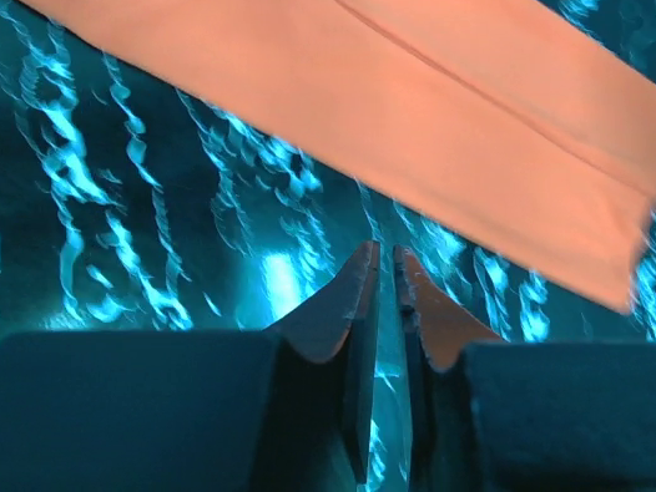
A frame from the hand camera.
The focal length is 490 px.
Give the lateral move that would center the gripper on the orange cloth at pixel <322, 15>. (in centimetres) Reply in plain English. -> The sideways correction needed to align the end effector with the orange cloth at pixel <322, 15> is 5.0cm left.
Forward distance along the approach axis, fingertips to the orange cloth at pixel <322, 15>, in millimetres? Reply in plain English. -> The forward offset of the orange cloth at pixel <322, 15> from the gripper's fingertips along the gripper's axis is 245mm.
